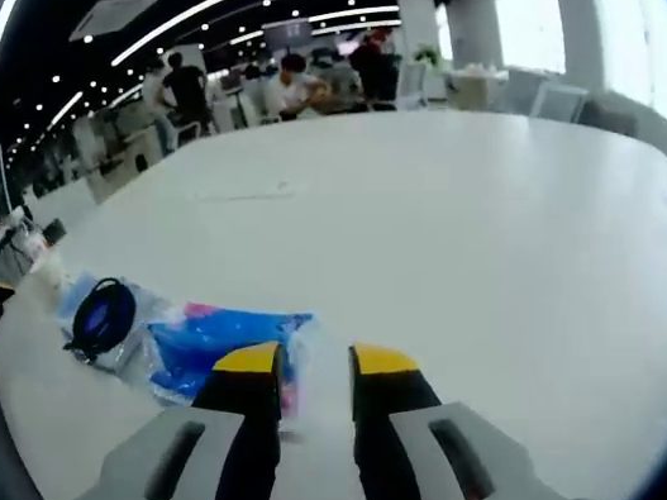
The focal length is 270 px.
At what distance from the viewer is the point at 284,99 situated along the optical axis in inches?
85.78

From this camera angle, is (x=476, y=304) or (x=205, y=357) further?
(x=476, y=304)

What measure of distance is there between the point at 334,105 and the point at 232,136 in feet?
5.502

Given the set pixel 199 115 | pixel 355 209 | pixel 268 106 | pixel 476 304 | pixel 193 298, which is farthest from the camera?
pixel 199 115

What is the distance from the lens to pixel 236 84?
2.940 metres

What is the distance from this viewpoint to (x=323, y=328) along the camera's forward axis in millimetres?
223

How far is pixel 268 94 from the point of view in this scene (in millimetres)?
2196

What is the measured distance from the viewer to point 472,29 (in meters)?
2.985

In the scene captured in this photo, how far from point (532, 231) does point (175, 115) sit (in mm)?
3297

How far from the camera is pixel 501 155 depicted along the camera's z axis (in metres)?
0.450

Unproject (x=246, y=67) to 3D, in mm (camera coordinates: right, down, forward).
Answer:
(-1124, -2409, 2827)

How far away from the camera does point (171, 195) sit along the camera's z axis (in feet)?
1.768

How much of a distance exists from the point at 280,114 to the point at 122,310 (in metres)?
2.387

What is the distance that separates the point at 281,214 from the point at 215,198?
18.0cm

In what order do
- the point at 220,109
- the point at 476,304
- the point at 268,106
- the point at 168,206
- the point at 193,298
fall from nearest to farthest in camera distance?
1. the point at 476,304
2. the point at 193,298
3. the point at 168,206
4. the point at 268,106
5. the point at 220,109

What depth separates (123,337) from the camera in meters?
0.215

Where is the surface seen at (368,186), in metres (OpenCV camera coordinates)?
(0.056, -0.098, 0.409)

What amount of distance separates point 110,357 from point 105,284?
0.154 m

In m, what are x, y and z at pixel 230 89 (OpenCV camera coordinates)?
(-1.360, -2.164, 2.966)

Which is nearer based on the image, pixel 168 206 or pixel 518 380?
pixel 518 380

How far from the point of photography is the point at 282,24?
7.479ft

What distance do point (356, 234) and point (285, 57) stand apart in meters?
2.392

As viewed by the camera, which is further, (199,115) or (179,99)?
(199,115)
